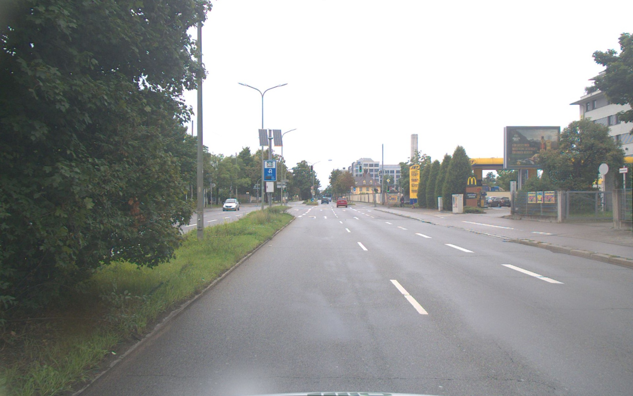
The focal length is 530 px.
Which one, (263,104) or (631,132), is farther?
(263,104)

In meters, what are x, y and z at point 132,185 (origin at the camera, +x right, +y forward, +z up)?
(-2.05, 5.76, 0.10)

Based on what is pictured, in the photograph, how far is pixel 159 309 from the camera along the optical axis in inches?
249

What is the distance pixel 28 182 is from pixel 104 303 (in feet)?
5.87

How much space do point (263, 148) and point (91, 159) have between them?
1555 inches

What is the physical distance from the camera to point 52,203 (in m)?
4.47

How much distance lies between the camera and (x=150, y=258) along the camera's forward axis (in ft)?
23.1

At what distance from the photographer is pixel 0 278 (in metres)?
4.86

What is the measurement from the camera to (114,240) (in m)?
5.74

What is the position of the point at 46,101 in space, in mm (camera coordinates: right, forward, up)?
(-2422, 4690, 781)

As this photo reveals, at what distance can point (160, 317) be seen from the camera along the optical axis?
623cm

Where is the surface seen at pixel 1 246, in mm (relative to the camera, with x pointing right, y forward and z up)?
(-2652, 4408, -409)

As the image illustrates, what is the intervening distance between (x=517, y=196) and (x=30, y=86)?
3395cm

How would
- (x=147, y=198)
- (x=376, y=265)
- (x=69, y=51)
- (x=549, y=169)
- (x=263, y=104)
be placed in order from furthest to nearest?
(x=263, y=104), (x=549, y=169), (x=376, y=265), (x=147, y=198), (x=69, y=51)

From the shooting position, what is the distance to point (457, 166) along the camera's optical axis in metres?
53.0

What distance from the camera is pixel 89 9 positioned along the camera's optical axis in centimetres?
426

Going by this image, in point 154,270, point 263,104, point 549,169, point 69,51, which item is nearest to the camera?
point 69,51

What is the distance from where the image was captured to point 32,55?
468cm

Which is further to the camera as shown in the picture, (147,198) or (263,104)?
(263,104)

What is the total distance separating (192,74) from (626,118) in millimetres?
18938

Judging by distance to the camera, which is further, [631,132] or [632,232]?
[632,232]

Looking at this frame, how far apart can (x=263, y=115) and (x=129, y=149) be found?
3962 cm

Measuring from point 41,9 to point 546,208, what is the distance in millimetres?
32579
